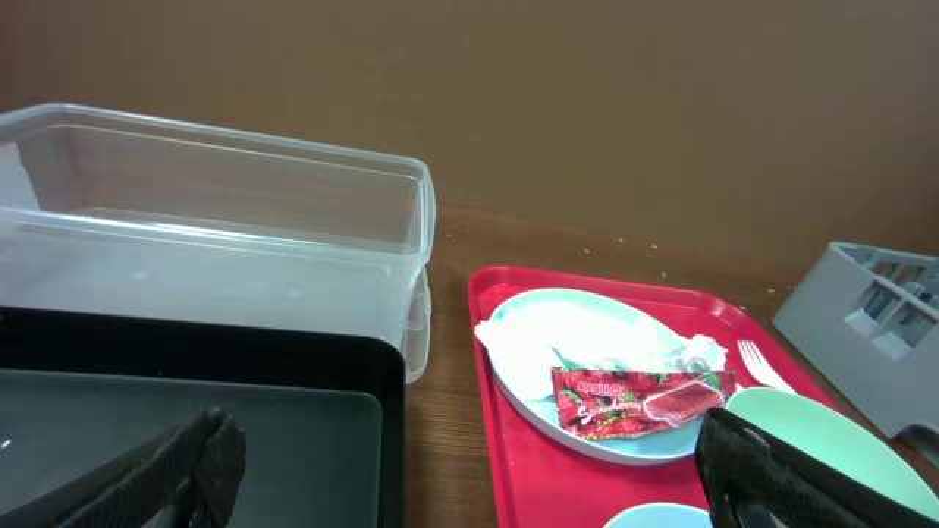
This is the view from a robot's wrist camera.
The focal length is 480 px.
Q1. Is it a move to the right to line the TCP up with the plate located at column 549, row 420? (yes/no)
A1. yes

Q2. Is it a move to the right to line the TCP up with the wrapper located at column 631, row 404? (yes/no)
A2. yes

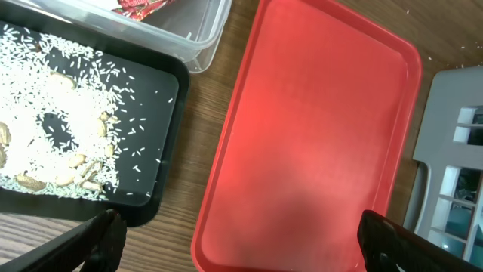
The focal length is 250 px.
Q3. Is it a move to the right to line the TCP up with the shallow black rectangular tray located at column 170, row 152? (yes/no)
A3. no

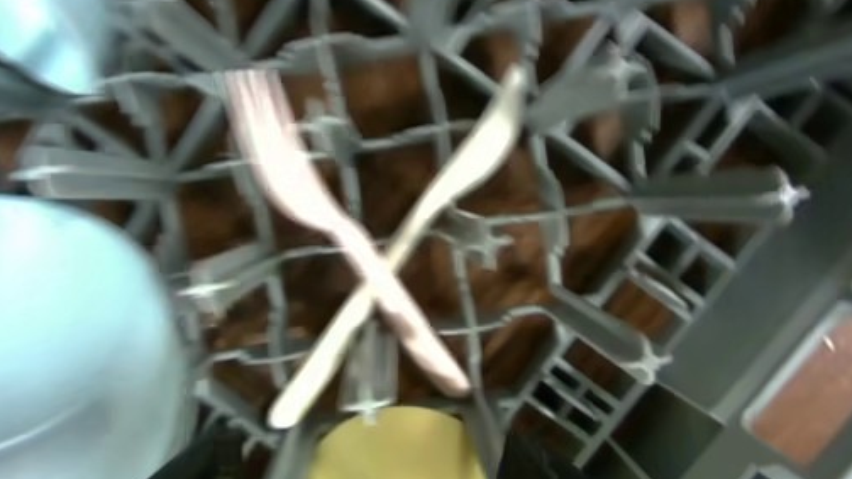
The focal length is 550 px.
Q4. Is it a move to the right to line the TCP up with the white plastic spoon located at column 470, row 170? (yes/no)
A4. yes

